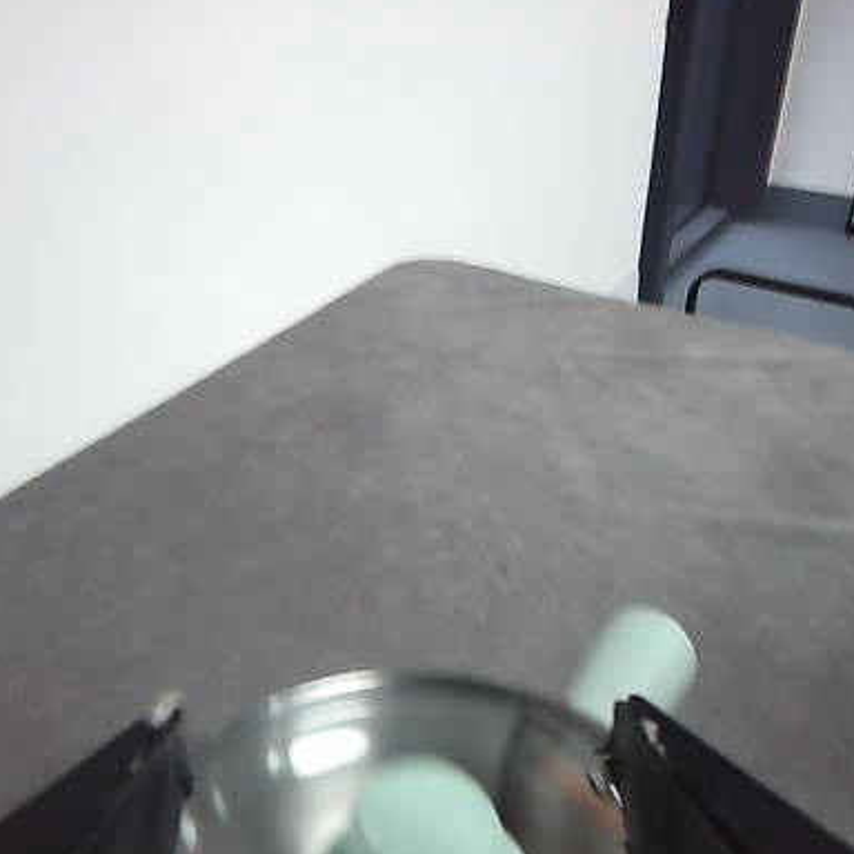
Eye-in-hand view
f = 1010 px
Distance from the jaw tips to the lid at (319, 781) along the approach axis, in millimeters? approx. 125 millimeters
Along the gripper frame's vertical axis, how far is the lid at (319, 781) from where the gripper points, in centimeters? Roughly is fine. down: 10 centimeters
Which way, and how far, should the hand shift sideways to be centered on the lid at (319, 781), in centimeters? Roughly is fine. left: 2 centimeters
